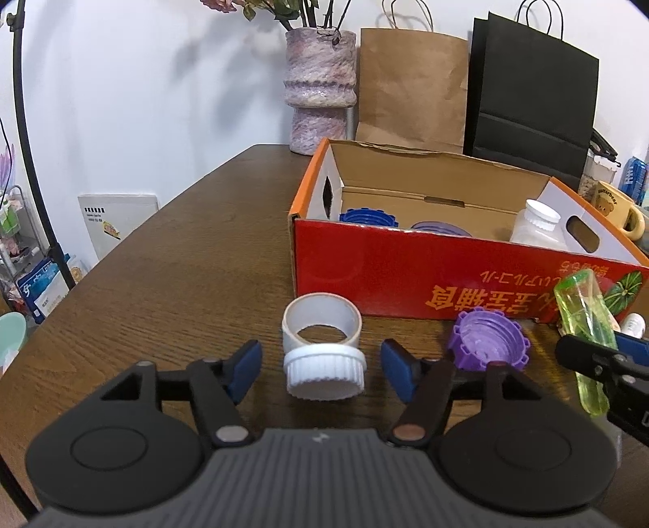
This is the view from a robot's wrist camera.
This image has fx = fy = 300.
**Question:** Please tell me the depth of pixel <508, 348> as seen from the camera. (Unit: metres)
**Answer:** About 0.162 m.

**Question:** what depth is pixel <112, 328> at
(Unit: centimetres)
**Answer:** I'd say 18.7 cm.

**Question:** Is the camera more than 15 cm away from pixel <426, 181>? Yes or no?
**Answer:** yes

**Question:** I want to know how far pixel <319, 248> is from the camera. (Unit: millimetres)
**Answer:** Somewhere near 175 mm.

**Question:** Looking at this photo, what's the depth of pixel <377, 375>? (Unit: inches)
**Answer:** About 6.7 in from the camera.

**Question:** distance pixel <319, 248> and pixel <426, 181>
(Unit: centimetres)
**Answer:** roughly 26.2 cm

